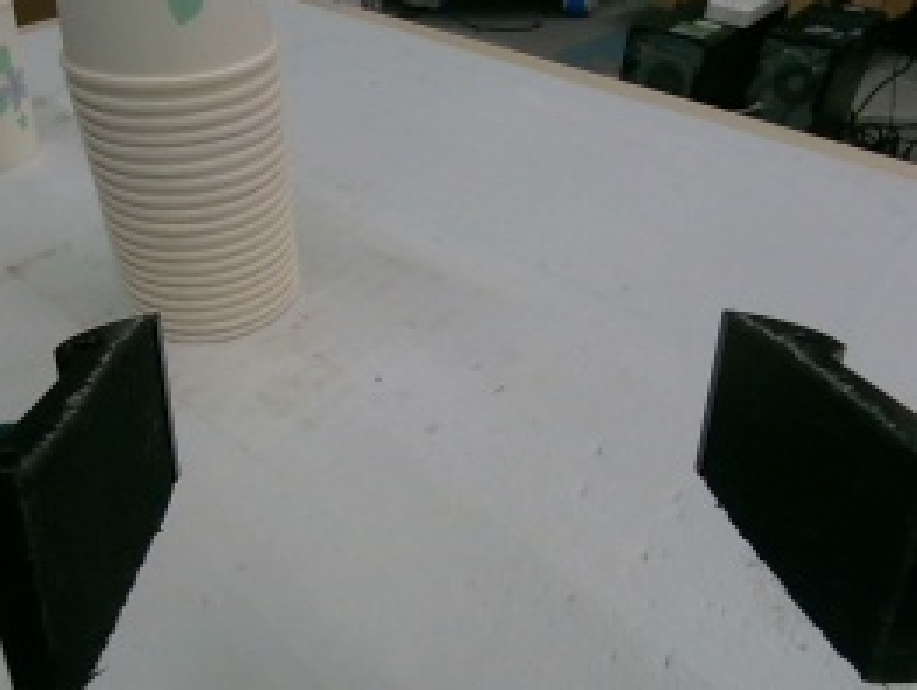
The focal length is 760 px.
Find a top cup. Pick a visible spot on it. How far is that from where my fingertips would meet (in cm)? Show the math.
Where the fingertips would meet: pixel (437, 446), depth ≈ 11.2 cm
Top cup: pixel (148, 29), depth ≈ 22.3 cm
Forward = object depth - fingertip depth = 22.3 - 11.2 = 11.1 cm
Right of the fingertips ≈ -7.6 cm
Down from the fingertips ≈ -11.6 cm
Straight-line distance = sqrt(forward^2 + right^2 + down^2) = sqrt(11.1^2 + (-7.6)^2 + (-11.6)^2) = 17.8 cm
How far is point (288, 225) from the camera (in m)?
0.296
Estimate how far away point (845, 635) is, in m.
0.081
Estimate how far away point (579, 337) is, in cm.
29.6
